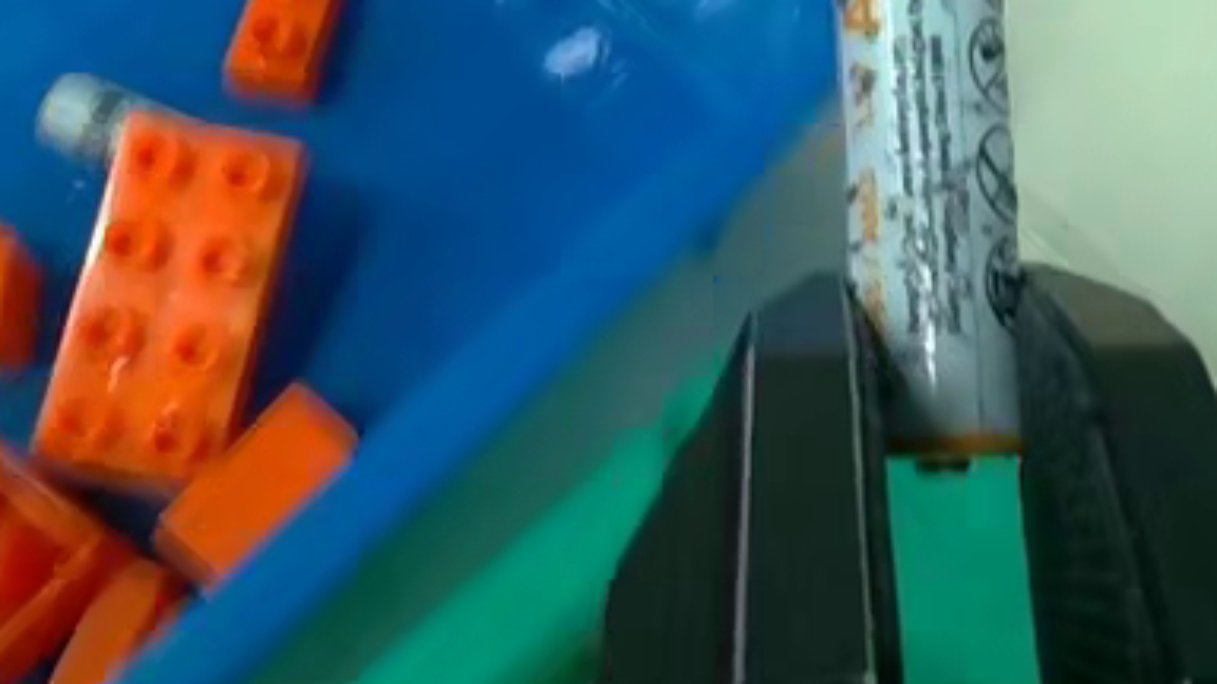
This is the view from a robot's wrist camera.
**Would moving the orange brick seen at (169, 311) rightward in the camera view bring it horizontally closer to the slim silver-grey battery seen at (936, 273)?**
yes

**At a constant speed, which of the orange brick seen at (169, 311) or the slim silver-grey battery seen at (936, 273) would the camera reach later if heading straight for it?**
the orange brick

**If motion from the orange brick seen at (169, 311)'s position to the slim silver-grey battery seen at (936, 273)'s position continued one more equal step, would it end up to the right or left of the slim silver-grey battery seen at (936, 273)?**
right

